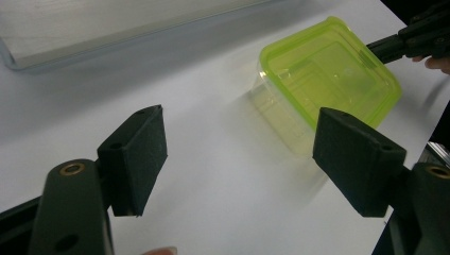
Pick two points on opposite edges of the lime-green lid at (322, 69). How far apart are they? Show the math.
True size ≈ 11.3 cm
Endpoints: (290, 36), (376, 125)
Apparent size = sqrt((376 - 290)^2 + (125 - 36)^2) = 124 px
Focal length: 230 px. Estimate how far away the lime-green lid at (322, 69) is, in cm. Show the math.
Distance = focal length * true size / apparent size = 230 * 11.3 / 124 = 21.0 cm
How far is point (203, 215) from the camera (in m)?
0.164
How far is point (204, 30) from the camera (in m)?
0.247
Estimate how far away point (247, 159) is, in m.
0.197
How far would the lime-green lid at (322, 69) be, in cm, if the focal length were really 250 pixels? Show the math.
Distance = focal length * true size / apparent size = 250 * 11.3 / 124 = 22.8 cm
